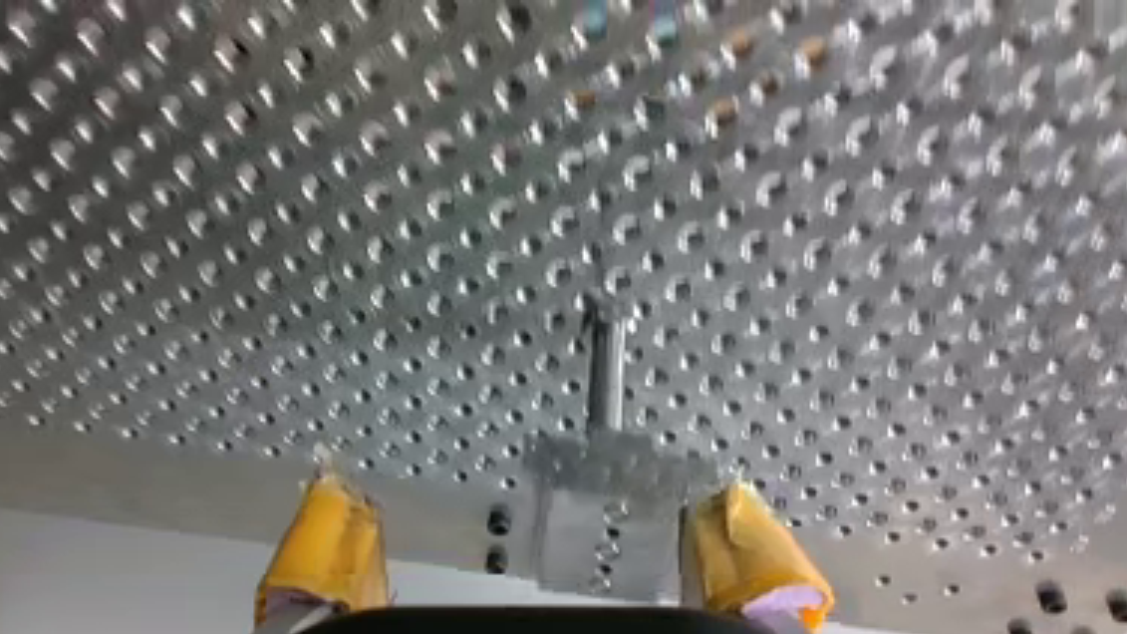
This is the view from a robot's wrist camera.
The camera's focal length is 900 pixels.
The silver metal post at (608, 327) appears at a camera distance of 309mm.
